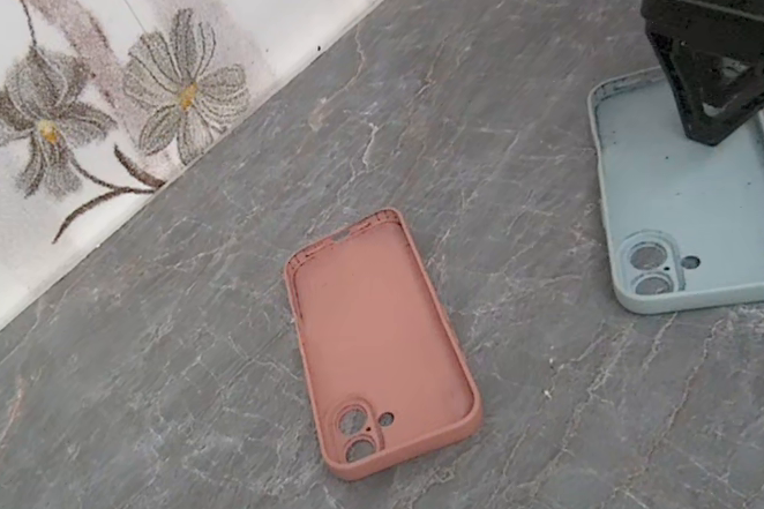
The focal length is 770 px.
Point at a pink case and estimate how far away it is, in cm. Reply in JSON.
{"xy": [384, 346], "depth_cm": 38.7}
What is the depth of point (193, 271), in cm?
50.1
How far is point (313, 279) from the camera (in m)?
0.441
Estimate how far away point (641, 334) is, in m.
0.331
